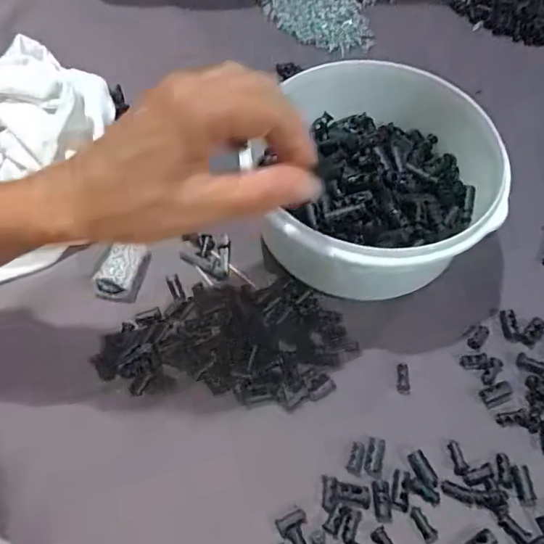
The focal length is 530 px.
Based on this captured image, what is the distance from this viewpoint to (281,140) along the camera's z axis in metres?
0.247

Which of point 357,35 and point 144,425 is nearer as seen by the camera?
point 144,425

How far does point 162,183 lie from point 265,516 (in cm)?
18.6

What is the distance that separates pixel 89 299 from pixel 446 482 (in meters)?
0.246

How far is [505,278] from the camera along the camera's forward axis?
366 mm

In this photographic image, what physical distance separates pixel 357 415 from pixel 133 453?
13.2 cm

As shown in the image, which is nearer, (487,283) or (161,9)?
(487,283)

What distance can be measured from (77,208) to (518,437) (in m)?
0.272

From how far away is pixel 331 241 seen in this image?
292mm

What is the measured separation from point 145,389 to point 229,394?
51mm

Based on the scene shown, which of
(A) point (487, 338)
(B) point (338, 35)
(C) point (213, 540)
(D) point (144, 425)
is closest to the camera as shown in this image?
(C) point (213, 540)

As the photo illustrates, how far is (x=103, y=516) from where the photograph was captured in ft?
0.929

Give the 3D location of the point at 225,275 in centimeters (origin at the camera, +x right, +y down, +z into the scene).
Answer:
(-3.2, 0.3, 36.6)

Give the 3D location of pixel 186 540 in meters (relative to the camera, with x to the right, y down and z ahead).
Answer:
(-0.045, 0.142, 0.281)

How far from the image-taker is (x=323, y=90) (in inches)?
14.83

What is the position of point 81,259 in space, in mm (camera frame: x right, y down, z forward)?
(-131, -9, 366)

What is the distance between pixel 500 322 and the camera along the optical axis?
0.349 m

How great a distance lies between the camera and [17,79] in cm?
38.4

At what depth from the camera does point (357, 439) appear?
308 millimetres

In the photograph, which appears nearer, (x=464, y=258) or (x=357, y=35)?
(x=464, y=258)

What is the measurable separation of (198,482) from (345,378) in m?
0.106

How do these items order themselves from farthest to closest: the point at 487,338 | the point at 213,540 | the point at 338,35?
the point at 338,35 > the point at 487,338 > the point at 213,540

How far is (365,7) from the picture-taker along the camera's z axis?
51.3 centimetres
